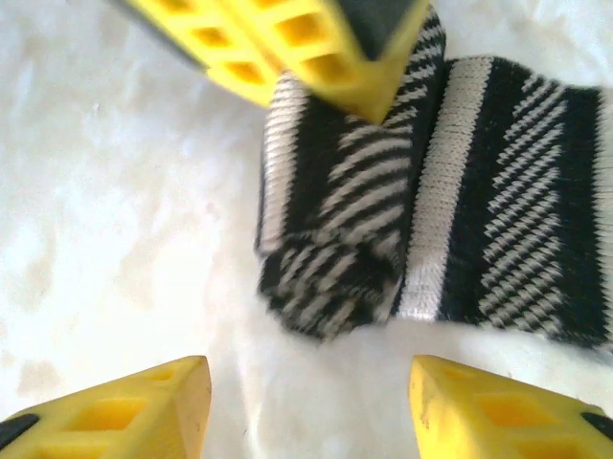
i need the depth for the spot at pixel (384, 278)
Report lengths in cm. Approximately 9 cm.
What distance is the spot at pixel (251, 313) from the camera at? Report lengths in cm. Roughly 12 cm.
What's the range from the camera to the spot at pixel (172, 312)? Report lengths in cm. Maybe 12 cm.
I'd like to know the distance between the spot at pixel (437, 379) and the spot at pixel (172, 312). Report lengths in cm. Around 8 cm.
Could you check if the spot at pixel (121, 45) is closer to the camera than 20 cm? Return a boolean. true
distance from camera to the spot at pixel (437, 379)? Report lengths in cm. It's 8 cm away.
